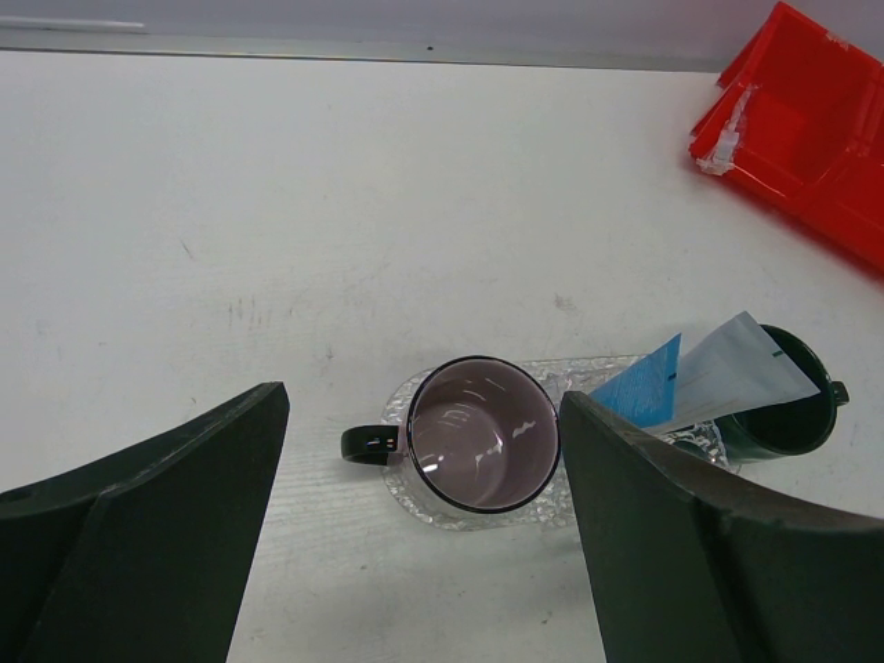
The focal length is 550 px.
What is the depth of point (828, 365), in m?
0.478
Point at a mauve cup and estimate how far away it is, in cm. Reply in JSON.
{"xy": [477, 438], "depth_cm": 37.9}
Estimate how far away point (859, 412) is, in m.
0.466
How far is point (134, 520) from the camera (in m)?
0.078
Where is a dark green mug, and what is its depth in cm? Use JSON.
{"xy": [788, 428], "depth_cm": 37.8}
